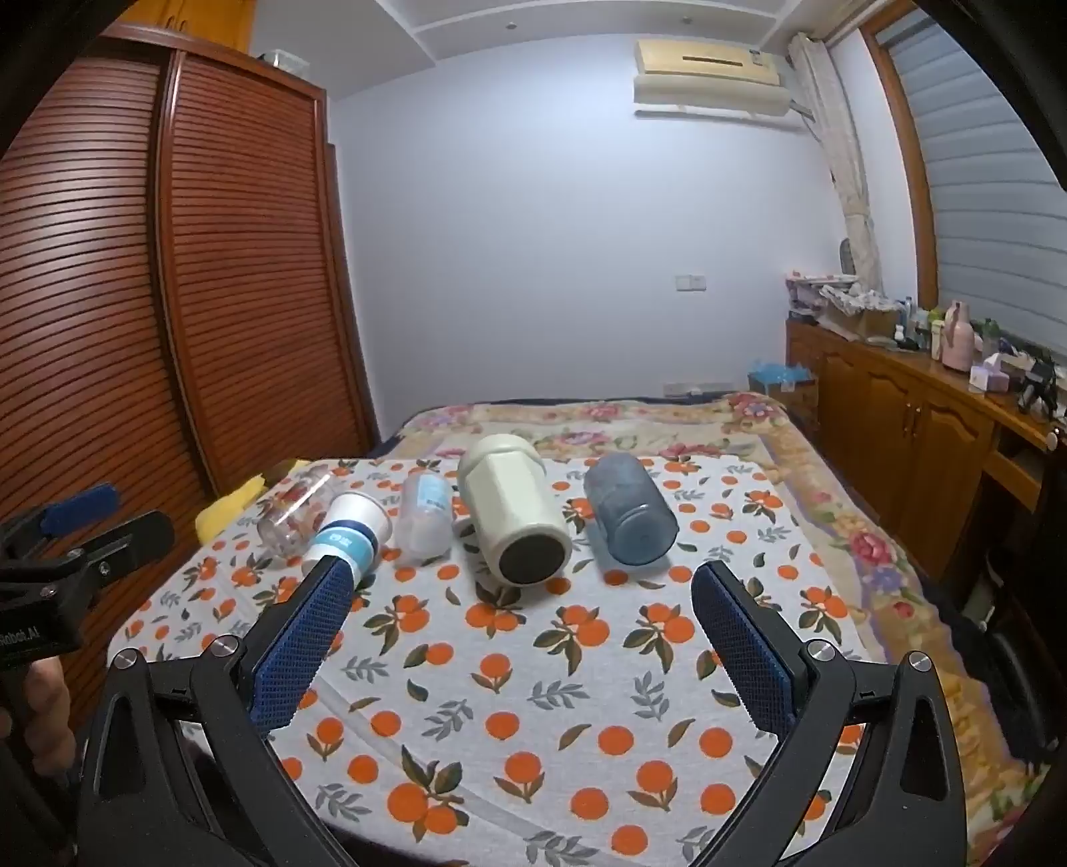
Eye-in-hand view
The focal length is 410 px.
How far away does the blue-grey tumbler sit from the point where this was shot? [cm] 32.5 cm
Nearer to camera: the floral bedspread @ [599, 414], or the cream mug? the cream mug
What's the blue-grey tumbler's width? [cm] 6.3 cm
